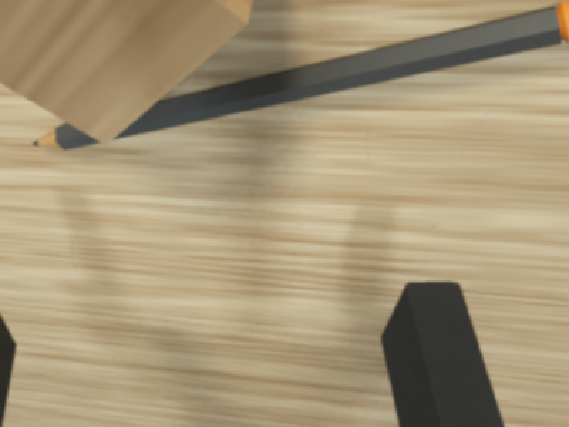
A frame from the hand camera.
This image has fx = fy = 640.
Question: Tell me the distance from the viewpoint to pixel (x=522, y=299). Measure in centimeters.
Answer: About 21.8 centimeters

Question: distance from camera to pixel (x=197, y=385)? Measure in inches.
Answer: About 12.9 inches

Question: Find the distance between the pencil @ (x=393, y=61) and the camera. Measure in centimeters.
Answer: About 13.1 centimeters

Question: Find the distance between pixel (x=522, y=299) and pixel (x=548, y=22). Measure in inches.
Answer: About 4.6 inches

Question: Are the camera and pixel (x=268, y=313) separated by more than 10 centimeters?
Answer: Yes

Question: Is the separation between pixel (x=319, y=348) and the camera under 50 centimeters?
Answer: Yes

